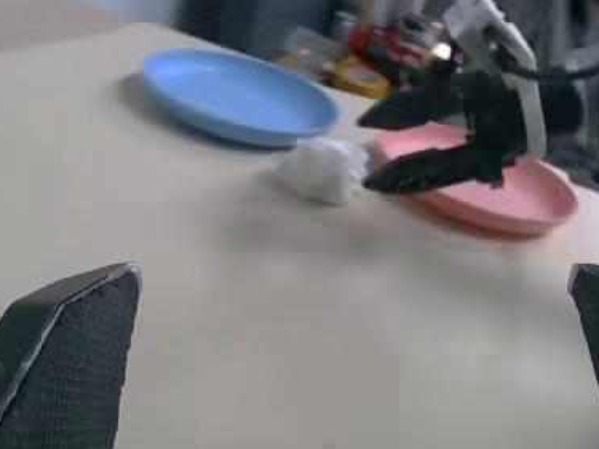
crumpled white wad (x, y) = (325, 170)
camera range to the point at (291, 158) (millimeters) = 493
